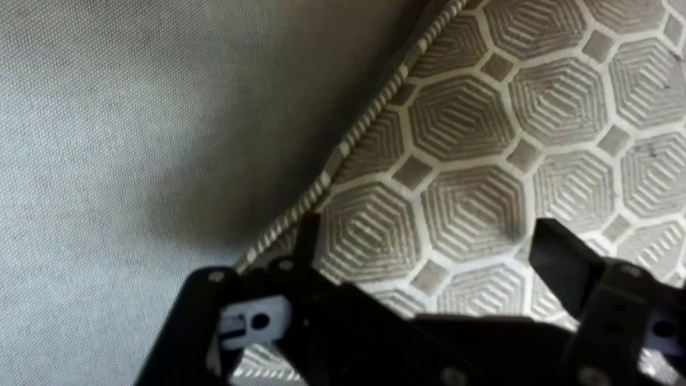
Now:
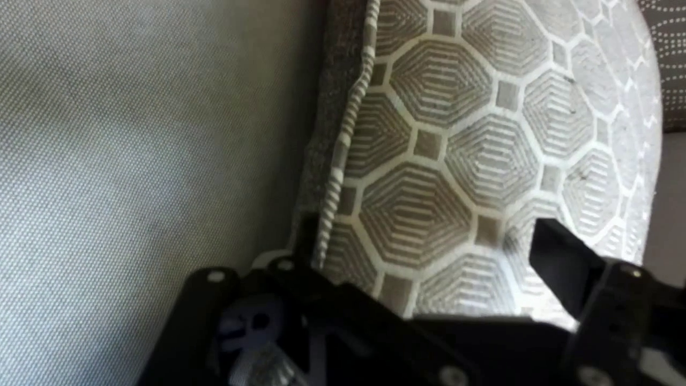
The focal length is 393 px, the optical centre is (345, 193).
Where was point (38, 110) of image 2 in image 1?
out of view
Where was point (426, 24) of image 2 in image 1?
out of view
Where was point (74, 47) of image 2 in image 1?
out of view
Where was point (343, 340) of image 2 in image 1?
on the gripper
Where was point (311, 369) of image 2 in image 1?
on the gripper
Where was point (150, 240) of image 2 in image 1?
[245, 99]
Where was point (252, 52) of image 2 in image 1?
out of view
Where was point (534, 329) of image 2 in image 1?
on the gripper
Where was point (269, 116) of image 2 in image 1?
[374, 37]
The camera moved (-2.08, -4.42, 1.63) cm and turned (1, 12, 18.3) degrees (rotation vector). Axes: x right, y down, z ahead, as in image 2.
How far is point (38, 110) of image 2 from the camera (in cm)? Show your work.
Same point in image 1: out of view, so can't triangulate
Depth by eye ≈ 16.2 cm
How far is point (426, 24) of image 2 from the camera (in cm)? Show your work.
Same point in image 1: out of view, so can't triangulate
Depth by eye ≈ 17.6 cm
